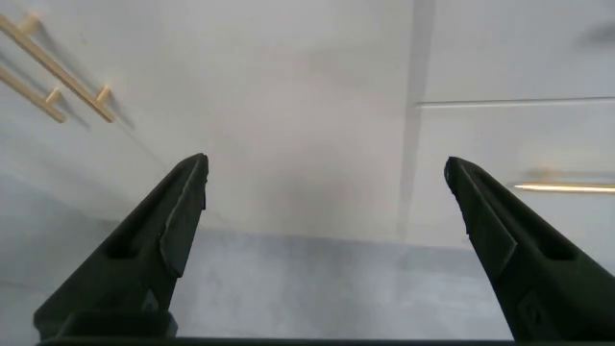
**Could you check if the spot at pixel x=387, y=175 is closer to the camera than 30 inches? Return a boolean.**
true

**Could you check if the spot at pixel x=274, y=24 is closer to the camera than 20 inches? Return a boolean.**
true

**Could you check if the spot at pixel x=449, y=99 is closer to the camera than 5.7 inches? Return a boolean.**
false

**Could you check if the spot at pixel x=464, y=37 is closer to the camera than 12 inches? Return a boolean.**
true

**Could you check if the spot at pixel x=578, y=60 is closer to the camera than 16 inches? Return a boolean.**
true

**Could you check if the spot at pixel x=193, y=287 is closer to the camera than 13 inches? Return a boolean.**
false

